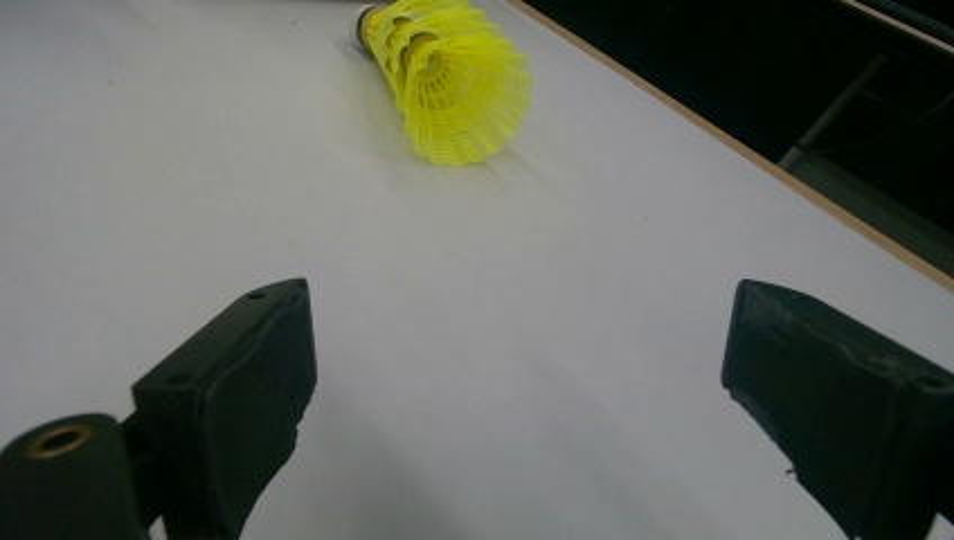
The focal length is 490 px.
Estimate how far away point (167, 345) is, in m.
0.14
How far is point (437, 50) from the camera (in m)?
0.24
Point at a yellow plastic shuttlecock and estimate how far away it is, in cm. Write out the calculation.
Pixel: (451, 64)
Endpoints: (397, 99), (509, 42)
Size in the image = sqrt((509 - 397)^2 + (99 - 42)^2) = 126 px
Physical size ≈ 6.1 cm
Depth = focal length * physical size / size in the image = 490 * 6.1 / 126 = 23.7 cm
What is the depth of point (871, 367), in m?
0.07
